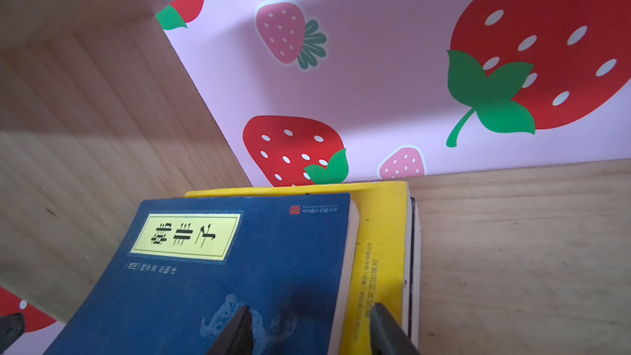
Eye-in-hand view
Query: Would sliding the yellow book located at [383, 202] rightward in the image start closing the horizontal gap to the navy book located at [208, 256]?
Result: no
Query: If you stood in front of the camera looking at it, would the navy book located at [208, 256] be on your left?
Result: no
